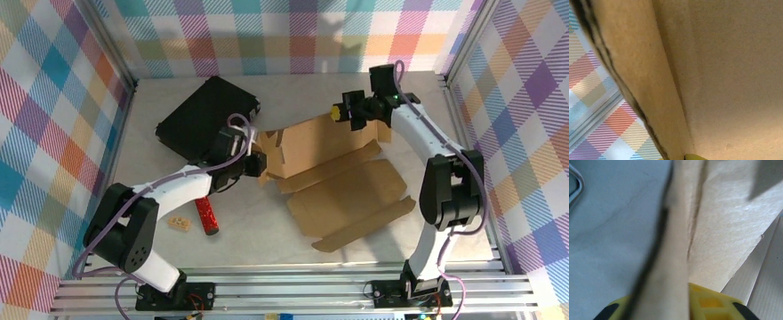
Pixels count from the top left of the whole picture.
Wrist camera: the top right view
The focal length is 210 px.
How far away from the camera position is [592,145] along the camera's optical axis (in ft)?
2.520

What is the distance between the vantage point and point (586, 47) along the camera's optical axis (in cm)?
51.9

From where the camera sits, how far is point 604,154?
75.9 centimetres

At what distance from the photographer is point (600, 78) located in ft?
2.193

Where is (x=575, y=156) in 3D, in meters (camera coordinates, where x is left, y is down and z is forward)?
(0.365, 0.277, 0.747)

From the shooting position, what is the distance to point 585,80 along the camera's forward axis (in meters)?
0.612

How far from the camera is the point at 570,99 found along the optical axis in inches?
23.95

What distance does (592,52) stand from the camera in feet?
1.811

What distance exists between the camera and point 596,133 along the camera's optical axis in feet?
2.589

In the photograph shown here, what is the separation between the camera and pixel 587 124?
0.778m
